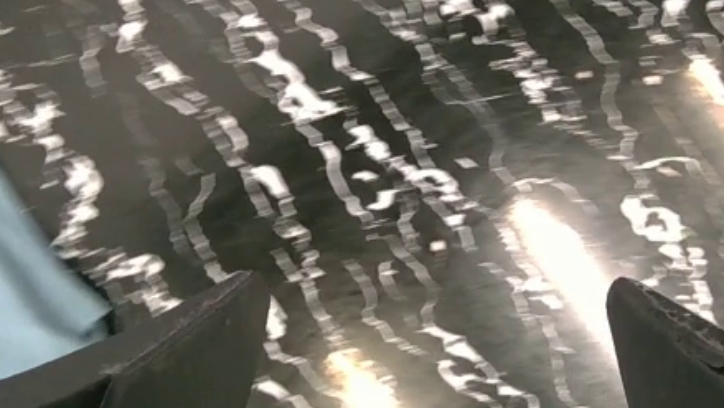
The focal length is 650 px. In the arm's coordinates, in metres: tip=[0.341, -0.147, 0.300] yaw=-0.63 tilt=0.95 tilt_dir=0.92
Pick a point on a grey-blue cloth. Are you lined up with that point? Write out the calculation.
Grey-blue cloth: at (0, 309)
Going straight down, the gripper lands at: (423, 273)
Gap right in the image: about -0.254 m
Gap up in the image: about -0.025 m
Image right, in the arm's axes = (cos(yaw), sin(yaw)) = (cos(-0.63), sin(-0.63)) = (0.808, -0.589)
Image up, in the arm's axes = (-sin(yaw), cos(yaw)) = (0.589, 0.808)
Move = gap right * image right + gap up * image up = -0.254 * (0.808, -0.589) + (-0.025) * (0.589, 0.808) = (-0.220, 0.129) m
New position = tip + move = (0.341, -0.147) + (-0.220, 0.129) = (0.121, -0.018) m
Distance to move = sqrt((-0.220)^2 + 0.129^2) = 0.255 m
Lined up (within 0.02 m)? 0.255 >= 0.02, so no
